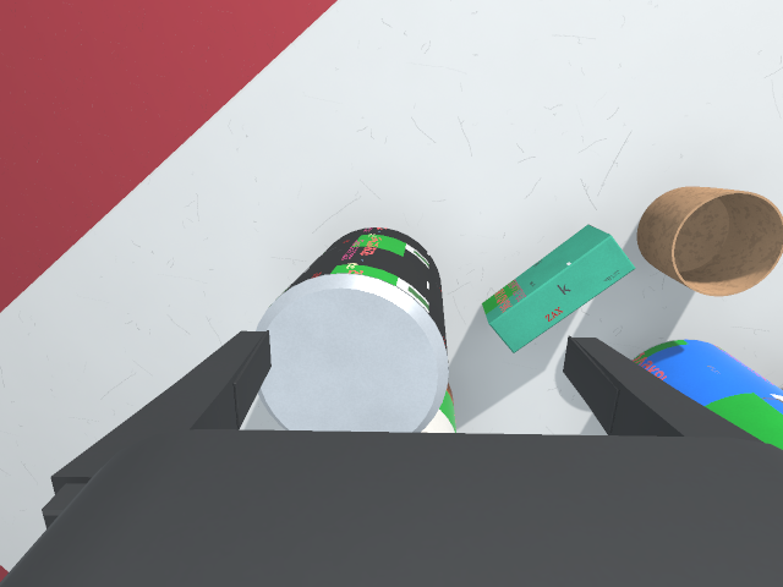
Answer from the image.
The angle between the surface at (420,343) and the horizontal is 0°.
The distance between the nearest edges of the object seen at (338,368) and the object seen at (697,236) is 107 millimeters.
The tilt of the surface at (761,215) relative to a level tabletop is 89°.
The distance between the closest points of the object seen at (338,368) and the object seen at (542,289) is 24 millimeters.
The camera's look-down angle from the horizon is 72°.
